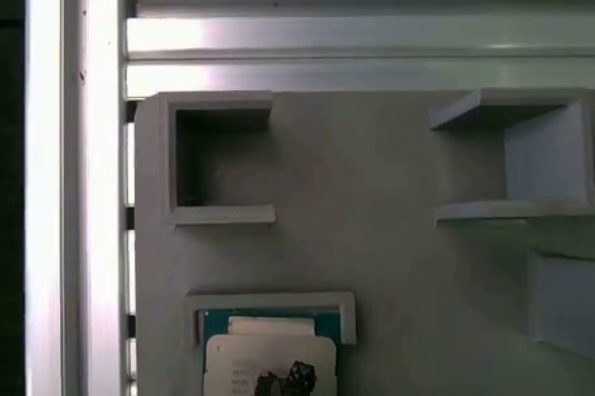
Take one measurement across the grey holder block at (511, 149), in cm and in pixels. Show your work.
Real size ~ 3.8 cm
Edge pixels: (509, 90), (515, 217)
Apparent size = sqrt((515 - 509)**2 + (217 - 90)**2) = 127 px
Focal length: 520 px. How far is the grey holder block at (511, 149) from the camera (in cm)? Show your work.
Depth = focal length * real size / apparent size = 520 * 3.8 / 127 = 15.6 cm
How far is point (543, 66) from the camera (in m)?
0.199
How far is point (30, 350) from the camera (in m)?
0.190
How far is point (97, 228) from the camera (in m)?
0.193
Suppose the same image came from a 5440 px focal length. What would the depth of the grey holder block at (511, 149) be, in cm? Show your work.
Depth = focal length * real size / apparent size = 5440 * 3.8 / 127 = 162.8 cm
